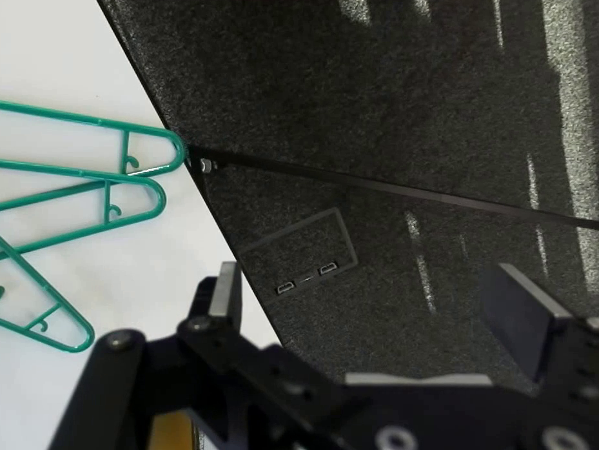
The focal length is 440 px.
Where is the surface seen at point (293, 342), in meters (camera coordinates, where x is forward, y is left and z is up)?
(1.483, 0.021, -0.394)

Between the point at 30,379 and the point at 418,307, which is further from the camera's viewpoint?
the point at 418,307

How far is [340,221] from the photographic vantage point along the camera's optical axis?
4.535 ft

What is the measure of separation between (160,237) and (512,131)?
1258mm

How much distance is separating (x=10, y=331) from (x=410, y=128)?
1141 mm

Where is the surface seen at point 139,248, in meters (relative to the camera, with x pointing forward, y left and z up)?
(0.500, 0.185, -0.028)

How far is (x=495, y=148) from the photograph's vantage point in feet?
4.641

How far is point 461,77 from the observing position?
131.3 cm

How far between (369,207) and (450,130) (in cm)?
33.0

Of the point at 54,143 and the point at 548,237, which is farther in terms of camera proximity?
the point at 548,237

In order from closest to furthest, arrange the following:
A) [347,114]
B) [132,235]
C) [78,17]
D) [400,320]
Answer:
[78,17], [132,235], [347,114], [400,320]

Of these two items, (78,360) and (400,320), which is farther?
(400,320)

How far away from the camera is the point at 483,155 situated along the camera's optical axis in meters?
1.414

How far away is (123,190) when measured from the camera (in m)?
0.473

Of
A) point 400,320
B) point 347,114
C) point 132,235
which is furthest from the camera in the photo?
point 400,320

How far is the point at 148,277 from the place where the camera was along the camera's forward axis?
514 mm

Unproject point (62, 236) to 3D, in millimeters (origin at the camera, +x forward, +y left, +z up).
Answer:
(474, 263, -13)

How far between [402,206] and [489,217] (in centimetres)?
31.3

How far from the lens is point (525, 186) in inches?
58.52

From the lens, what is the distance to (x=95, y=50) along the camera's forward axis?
0.426 metres

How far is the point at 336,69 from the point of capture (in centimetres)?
122.2

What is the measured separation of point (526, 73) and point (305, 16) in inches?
27.27

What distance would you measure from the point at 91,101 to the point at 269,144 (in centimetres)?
82.6
